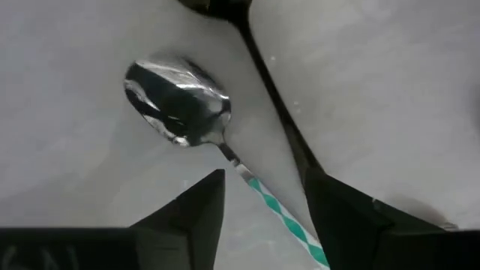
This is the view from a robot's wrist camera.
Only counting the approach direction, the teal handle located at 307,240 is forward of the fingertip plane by 0.026 meters.
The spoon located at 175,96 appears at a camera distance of 0.107 meters.
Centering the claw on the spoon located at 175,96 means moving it 0.040 meters left and 0.035 meters up.
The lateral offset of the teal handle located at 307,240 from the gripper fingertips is 0.031 meters right.
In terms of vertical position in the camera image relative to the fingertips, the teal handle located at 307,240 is further down.
